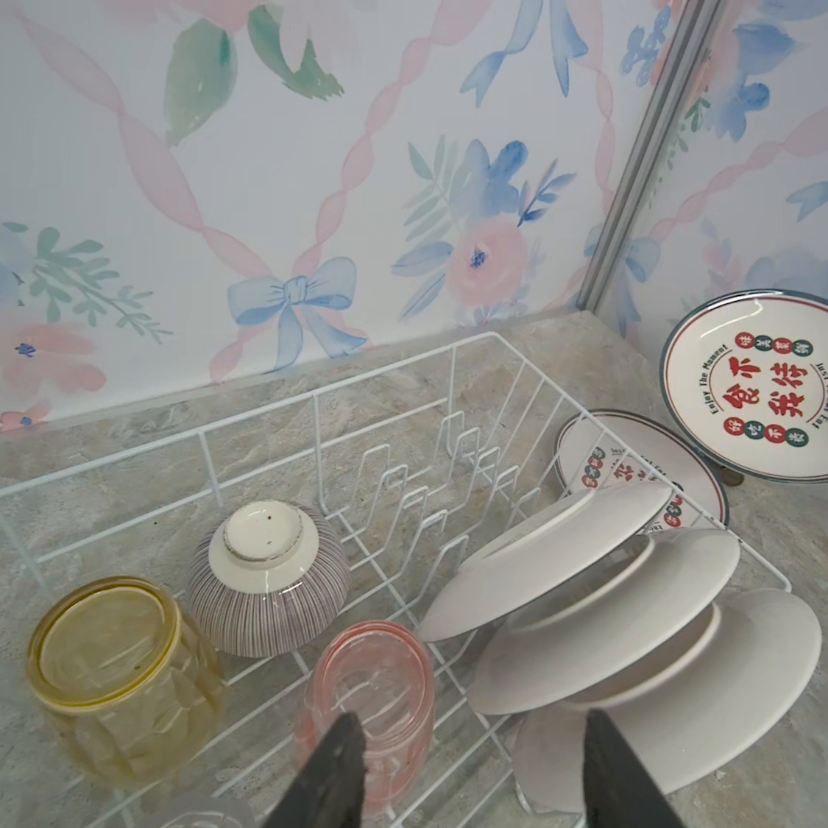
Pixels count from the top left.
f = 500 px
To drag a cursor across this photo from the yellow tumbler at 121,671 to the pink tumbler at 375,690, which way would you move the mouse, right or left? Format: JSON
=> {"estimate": "right"}
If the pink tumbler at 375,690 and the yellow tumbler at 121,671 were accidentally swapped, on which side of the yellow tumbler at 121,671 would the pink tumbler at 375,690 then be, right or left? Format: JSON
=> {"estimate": "left"}
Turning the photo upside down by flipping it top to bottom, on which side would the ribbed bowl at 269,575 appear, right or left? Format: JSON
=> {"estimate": "left"}
